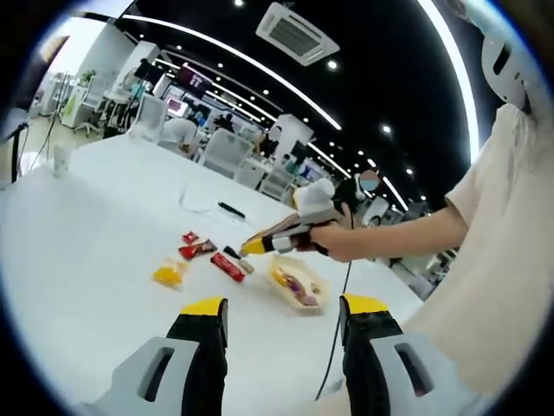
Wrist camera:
Give the depth of the spot at <217, 274> relative to the camera. 14.1 inches.
How far is the spot at <411, 313> from me, looking through this camera? 29.8 inches.
Distance of the spot at <335, 320> from the lens? 16.7 inches.
farther from camera: the spot at <308, 172> or the spot at <235, 190>? The spot at <308, 172>.
How far is the spot at <235, 190> away from the spot at <332, 335>? 33.6 inches.
Now find how far the spot at <335, 320> is from the spot at <217, 274>. 13.1 inches.
Depth of the spot at <332, 335> from the viewer? 14.1 inches.
What's the camera depth reading for the spot at <281, 268>? 20.0 inches.
